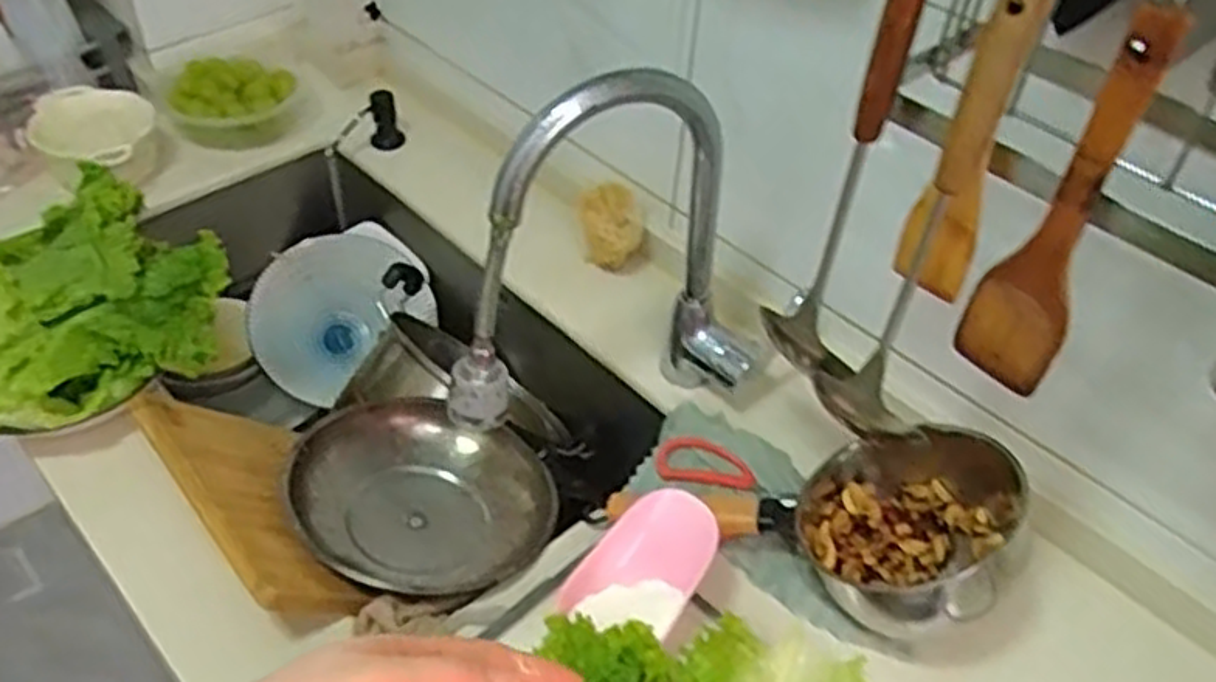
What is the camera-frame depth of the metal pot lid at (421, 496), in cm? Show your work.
Edge pixels: (286, 493), (558, 493)
Physical size across the view ~ 23.0 cm
Apparent size = 558 - 286 = 272 px
Focal length ~ 970 px
Distance = focal length * physical size / apparent size = 970 * 23.0 / 272 = 82.0 cm
